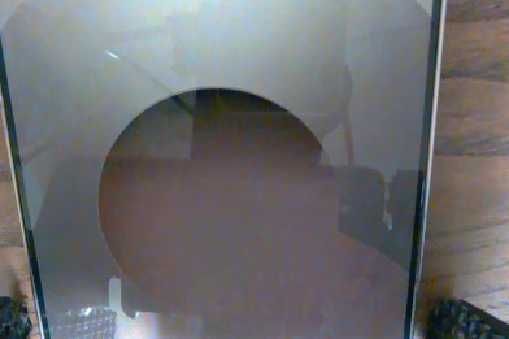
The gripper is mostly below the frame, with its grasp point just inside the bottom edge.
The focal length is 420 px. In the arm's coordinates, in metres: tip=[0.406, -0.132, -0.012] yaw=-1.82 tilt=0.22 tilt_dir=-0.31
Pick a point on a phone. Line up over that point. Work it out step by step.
Phone: pixel (220, 64)
Spot straight below the gripper: (228, 321)
Gap right in the picture ≈ -0.002 m
Gap up in the picture ≈ 0.056 m
Picture right, in the arm's axes = (cos(yaw), sin(yaw)) = (cos(-1.82), sin(-1.82)) = (-0.247, -0.969)
Picture up, in the arm's axes = (-sin(yaw), cos(yaw)) = (0.969, -0.247)
Move = gap right × picture right + gap up × picture up = -0.002 × (-0.247, -0.969) + 0.056 × (0.969, -0.247) = (0.055, -0.012) m
Target = tip + move = (0.406, -0.132) + (0.055, -0.012) = (0.461, -0.144) m
Length of the move = √(0.055² + (-0.012)²) = 0.056 m
Already lined up (within 0.02 m)? 0.056 ≥ 0.02, so no
